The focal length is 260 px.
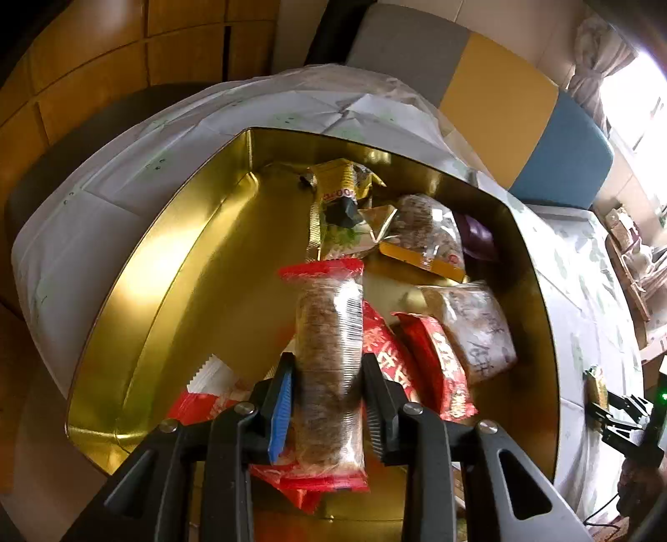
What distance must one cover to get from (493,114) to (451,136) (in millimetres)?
196

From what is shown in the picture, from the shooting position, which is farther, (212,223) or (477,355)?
(212,223)

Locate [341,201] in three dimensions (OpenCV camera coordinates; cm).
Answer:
(1.0, -6.3, 17.1)

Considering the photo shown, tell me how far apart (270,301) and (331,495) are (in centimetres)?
12.9

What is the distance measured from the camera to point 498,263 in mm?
207

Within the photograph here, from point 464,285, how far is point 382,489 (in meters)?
0.156

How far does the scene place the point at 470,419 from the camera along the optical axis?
145mm

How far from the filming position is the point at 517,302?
0.574ft

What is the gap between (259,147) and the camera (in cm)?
21.3

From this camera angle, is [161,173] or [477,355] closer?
[477,355]

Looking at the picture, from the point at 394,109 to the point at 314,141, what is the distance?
1.123ft

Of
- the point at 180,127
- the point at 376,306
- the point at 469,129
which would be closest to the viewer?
the point at 376,306

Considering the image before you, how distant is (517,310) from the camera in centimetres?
17.2

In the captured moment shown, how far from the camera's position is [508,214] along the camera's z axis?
19.8cm

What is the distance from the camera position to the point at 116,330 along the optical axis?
4.07 inches

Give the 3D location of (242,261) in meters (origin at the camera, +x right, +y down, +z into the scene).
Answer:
(-0.061, -0.022, 0.179)

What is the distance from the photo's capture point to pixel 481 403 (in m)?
0.151

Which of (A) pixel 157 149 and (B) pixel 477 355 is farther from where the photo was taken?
(A) pixel 157 149

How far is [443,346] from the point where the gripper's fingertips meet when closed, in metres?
0.069

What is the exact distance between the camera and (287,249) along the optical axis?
19.1cm

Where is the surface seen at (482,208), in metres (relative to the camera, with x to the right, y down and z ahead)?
(0.158, -0.084, 0.215)

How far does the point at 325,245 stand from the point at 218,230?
9.1 cm

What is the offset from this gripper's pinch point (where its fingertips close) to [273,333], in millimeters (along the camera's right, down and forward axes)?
(-33, -8, 27)

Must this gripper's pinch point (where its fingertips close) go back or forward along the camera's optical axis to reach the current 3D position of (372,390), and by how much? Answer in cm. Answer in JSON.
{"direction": "back", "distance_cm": 4.2}

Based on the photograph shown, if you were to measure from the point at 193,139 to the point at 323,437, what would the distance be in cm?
34.5

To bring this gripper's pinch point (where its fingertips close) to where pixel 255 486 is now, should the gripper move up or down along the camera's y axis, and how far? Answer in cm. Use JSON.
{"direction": "down", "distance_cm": 7.5}

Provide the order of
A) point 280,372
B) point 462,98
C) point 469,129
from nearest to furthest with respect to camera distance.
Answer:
point 280,372, point 462,98, point 469,129
